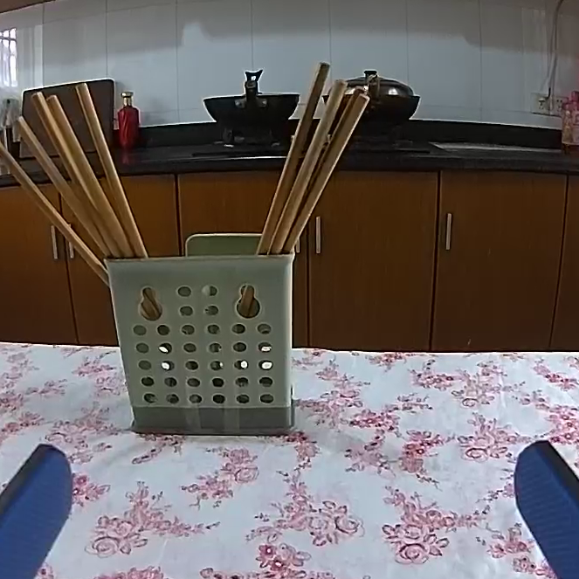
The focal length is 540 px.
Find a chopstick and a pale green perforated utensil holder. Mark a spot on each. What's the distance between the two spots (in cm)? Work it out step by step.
Chopstick: pixel (357, 104), depth ≈ 29.9 cm
Pale green perforated utensil holder: pixel (207, 368), depth ≈ 38.9 cm
Gap in the image plane ≈ 19.3 cm
Depth gap = 38.9 - 29.9 = 9.0 cm
Total distance = sqrt(gap in the image plane^2 + depth gap^2) = sqrt(19.3^2 + 9.0^2) = 21.3 cm
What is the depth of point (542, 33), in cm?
181.1
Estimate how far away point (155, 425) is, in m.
0.406
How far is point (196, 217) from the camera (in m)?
1.535
